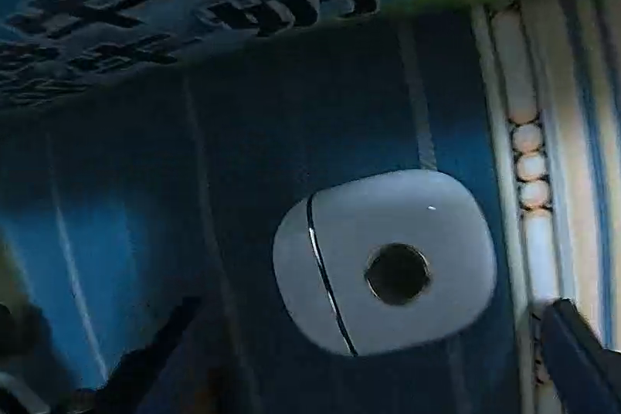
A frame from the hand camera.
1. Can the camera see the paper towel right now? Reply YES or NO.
NO
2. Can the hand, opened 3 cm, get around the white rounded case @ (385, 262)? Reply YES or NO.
NO
